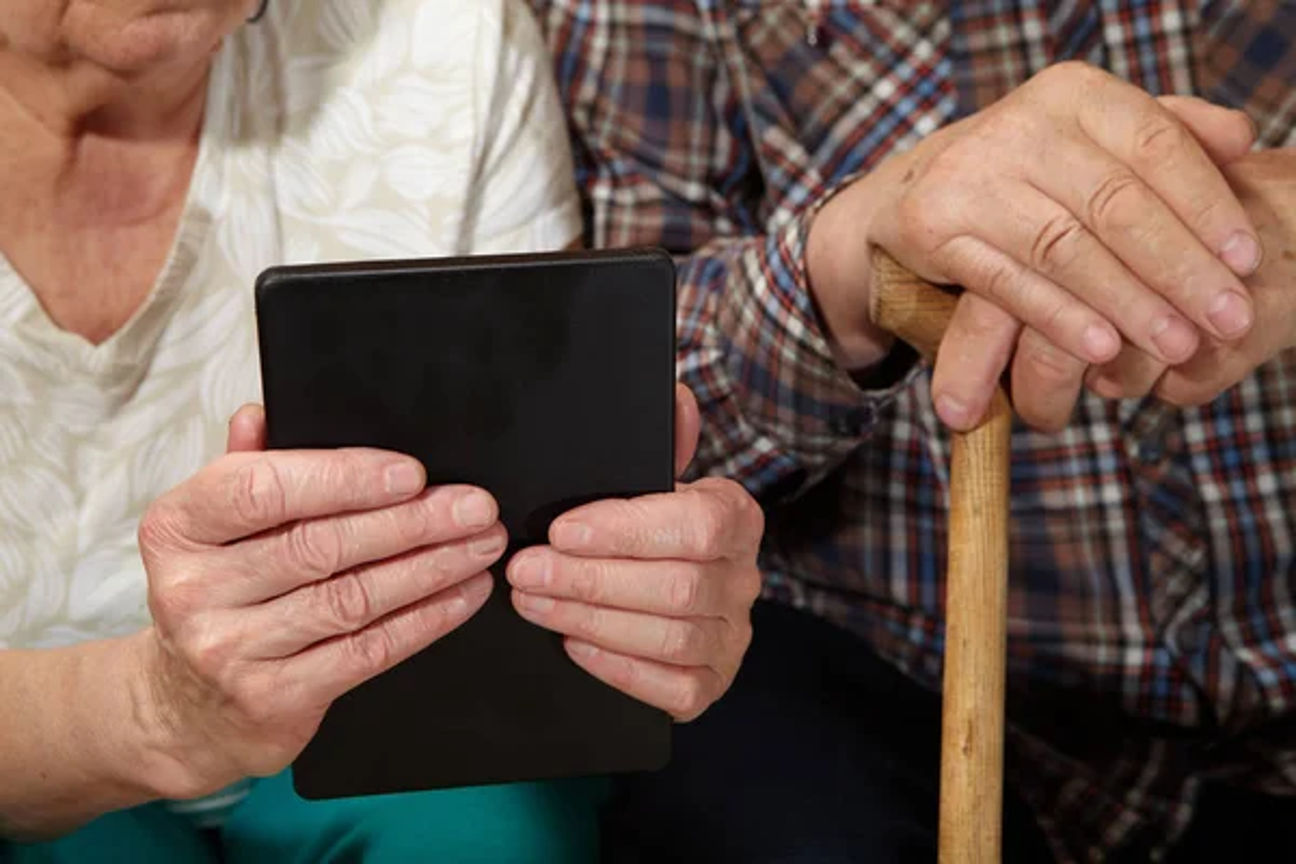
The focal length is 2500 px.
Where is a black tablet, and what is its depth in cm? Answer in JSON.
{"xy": [495, 428], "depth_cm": 92.2}
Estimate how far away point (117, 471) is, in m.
1.11
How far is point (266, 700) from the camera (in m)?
0.92
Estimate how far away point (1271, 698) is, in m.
1.20
